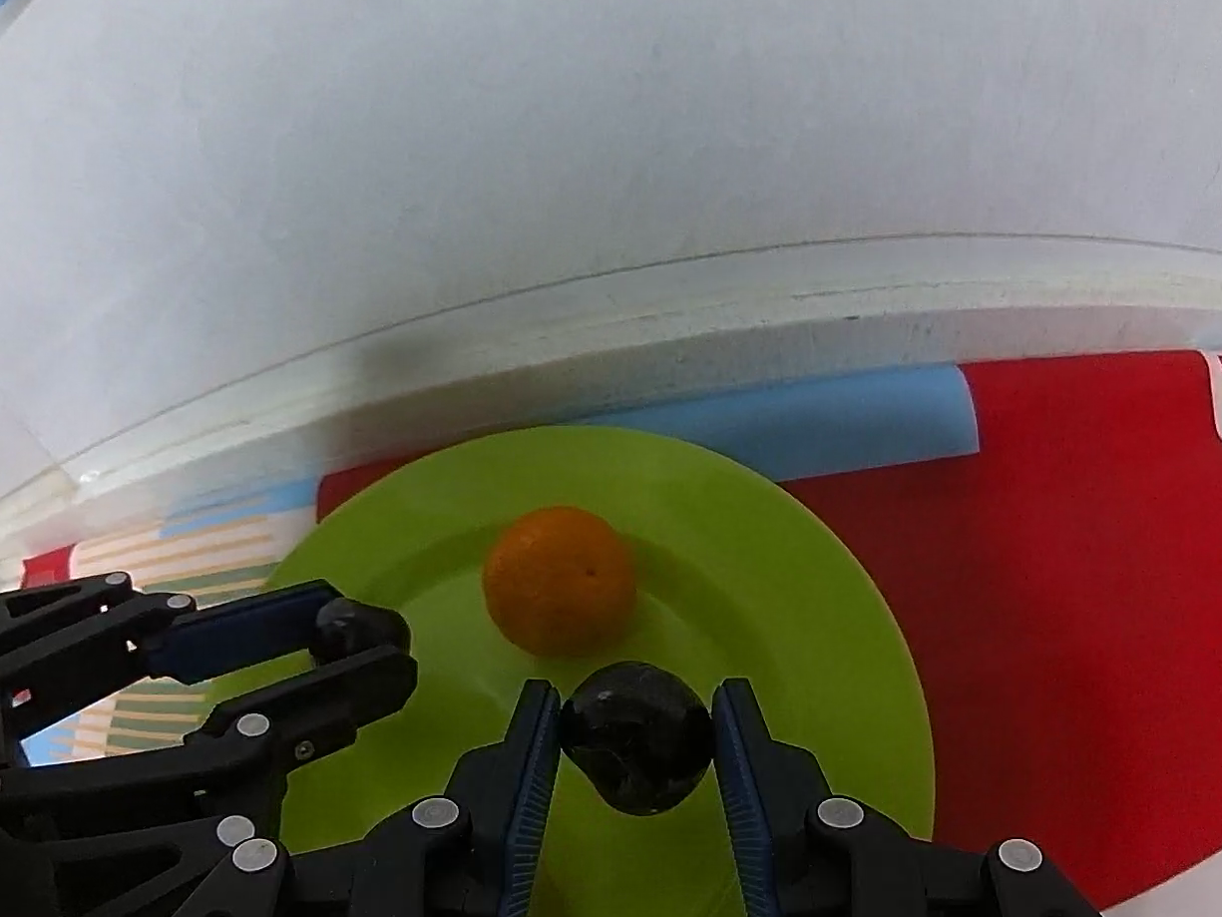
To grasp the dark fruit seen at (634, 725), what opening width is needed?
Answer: 3 cm
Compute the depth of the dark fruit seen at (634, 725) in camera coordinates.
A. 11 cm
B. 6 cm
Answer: A
